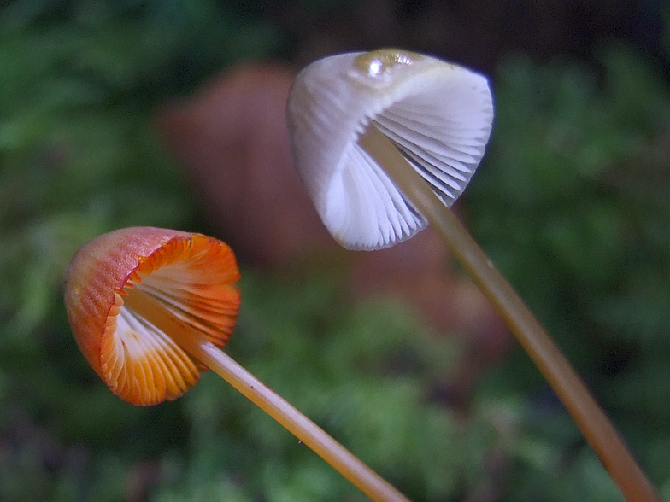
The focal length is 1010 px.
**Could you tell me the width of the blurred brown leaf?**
around 1.7 cm

